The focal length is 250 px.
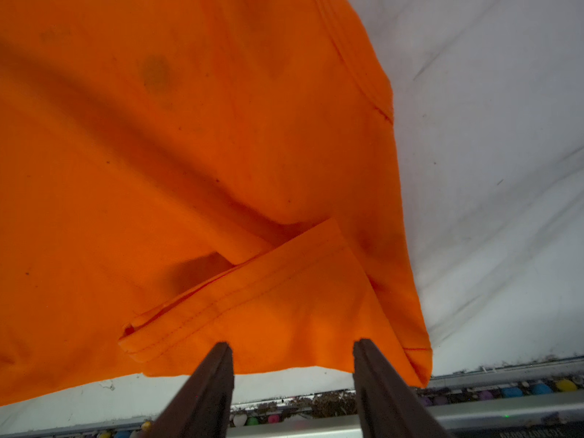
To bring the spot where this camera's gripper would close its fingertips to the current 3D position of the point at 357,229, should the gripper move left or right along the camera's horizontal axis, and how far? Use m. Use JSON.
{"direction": "right", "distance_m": 0.040}

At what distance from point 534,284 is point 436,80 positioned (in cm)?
12.7

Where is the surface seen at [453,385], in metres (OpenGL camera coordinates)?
(0.109, -0.105, -0.168)

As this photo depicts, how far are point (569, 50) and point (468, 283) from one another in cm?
12.7

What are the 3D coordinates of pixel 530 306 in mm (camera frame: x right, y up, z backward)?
(144, -49, -149)

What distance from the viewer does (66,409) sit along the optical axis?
212mm

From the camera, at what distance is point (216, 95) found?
5.81 inches

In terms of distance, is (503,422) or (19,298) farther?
(19,298)

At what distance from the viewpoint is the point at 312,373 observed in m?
0.18

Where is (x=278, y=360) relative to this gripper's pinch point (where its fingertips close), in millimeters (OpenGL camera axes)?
(-9, -38, -68)

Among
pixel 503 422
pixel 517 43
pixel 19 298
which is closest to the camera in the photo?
pixel 517 43

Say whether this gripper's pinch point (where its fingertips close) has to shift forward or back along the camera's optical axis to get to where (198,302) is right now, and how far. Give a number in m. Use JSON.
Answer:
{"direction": "forward", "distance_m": 0.049}

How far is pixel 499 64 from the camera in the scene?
0.436 feet

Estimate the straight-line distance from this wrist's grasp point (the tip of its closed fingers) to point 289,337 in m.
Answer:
0.06

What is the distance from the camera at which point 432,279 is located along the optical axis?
0.15 metres

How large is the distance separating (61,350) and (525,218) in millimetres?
336

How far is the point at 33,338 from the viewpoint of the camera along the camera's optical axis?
0.648ft

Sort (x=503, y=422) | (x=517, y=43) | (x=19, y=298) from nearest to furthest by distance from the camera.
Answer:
(x=517, y=43), (x=503, y=422), (x=19, y=298)

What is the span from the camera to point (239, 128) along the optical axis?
14.6cm

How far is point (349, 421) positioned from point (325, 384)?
0.04m

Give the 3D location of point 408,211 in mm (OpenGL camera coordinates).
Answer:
(71, 4, -151)

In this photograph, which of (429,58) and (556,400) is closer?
(429,58)

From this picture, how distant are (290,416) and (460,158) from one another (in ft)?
0.72

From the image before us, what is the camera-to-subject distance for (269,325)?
0.15 m

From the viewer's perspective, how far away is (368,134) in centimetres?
13.9

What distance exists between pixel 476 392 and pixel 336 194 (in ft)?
0.55
